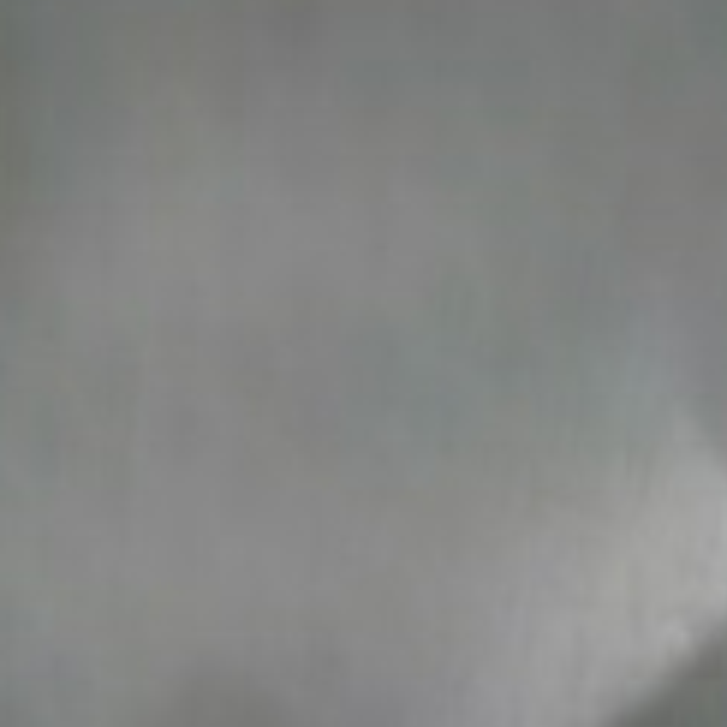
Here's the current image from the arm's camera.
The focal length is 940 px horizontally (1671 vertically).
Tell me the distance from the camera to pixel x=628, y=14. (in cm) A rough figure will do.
11
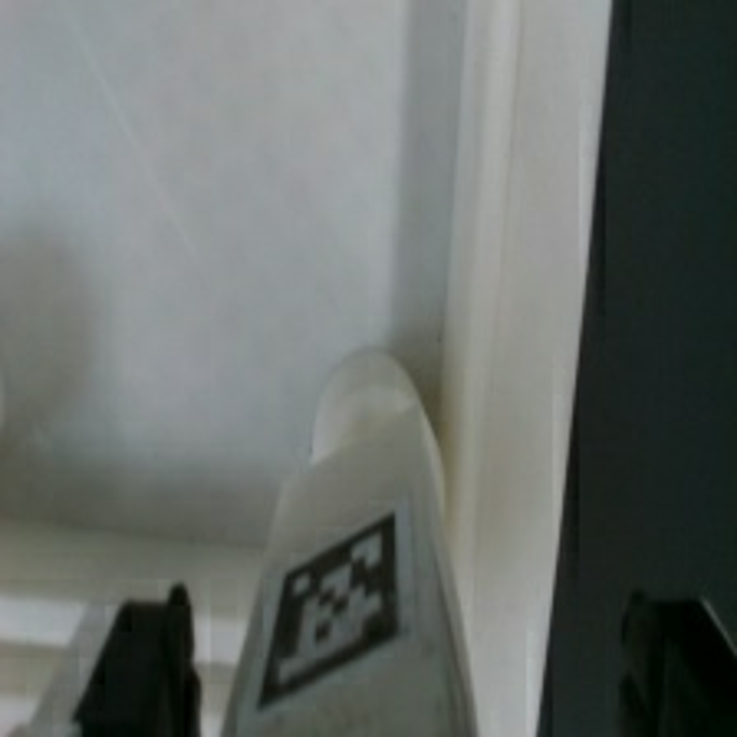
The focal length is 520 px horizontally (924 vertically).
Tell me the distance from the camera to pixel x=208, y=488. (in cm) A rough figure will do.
15
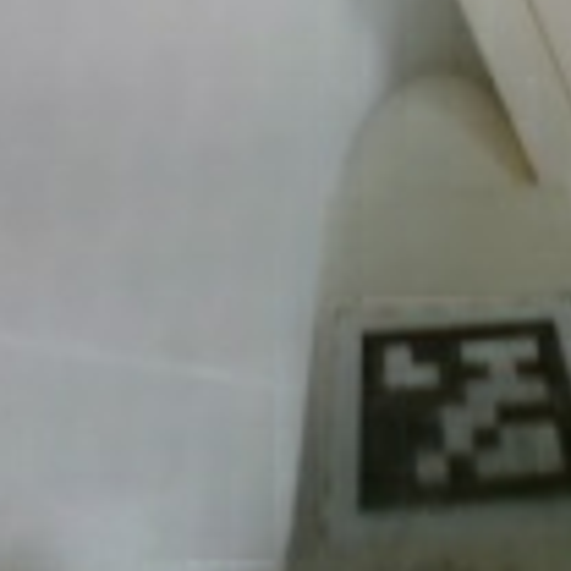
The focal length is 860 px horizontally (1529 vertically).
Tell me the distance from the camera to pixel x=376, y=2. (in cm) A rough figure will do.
13
